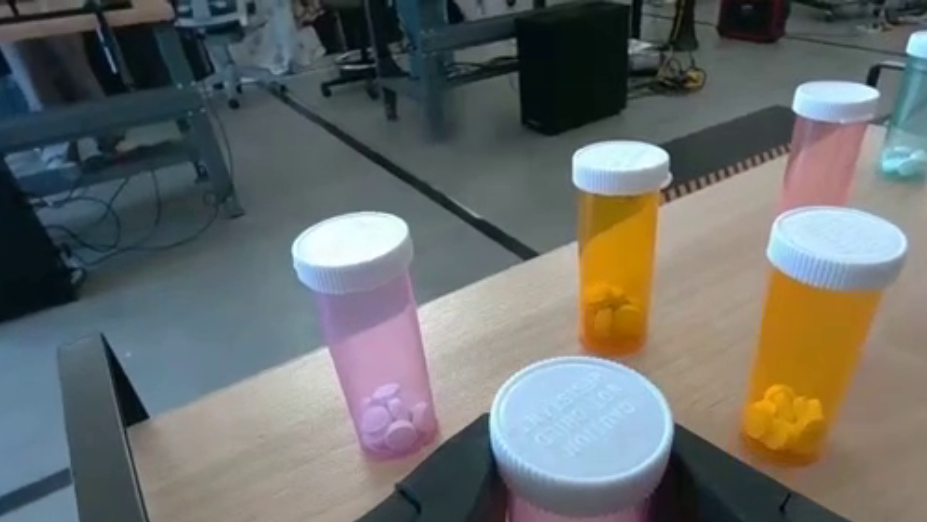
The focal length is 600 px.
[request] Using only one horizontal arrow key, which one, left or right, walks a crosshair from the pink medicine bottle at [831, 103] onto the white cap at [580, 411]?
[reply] left
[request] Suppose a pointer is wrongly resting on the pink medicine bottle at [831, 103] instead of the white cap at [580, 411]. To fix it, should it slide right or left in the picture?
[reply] left
